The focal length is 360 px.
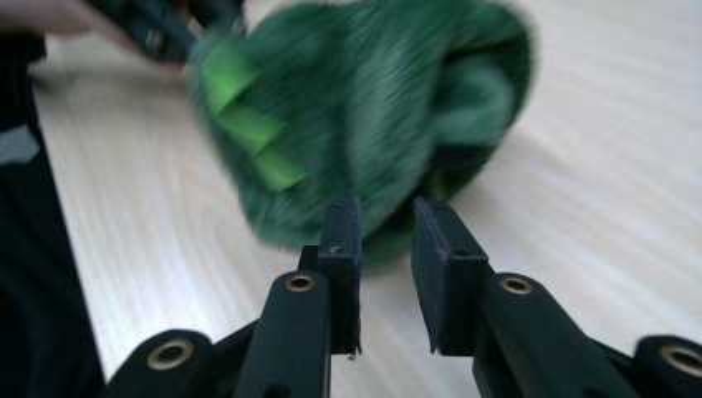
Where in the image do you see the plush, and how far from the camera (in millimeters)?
(365,106), 126 millimeters

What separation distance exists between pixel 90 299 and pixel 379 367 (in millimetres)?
148

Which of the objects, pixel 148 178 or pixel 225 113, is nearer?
pixel 225 113

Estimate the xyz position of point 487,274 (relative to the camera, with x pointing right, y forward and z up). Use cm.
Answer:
(2.8, 7.4, -1.5)

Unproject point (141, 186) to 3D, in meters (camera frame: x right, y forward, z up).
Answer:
(-0.129, 0.222, 0.008)

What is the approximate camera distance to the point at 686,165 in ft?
0.635

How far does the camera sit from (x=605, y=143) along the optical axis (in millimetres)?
208

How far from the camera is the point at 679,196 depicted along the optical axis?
182mm

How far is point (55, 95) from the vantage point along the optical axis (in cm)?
29.3

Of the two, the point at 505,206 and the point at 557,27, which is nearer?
the point at 505,206

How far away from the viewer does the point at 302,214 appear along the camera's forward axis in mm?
137

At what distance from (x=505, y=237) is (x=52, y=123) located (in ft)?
1.071

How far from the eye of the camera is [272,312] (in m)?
0.063

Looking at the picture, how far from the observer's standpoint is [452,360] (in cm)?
14.8

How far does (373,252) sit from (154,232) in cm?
12.6

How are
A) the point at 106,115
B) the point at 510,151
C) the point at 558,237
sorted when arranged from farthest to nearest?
the point at 106,115 > the point at 510,151 > the point at 558,237

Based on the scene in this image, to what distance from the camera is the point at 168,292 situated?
0.583ft

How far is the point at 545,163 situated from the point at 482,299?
16.1 cm
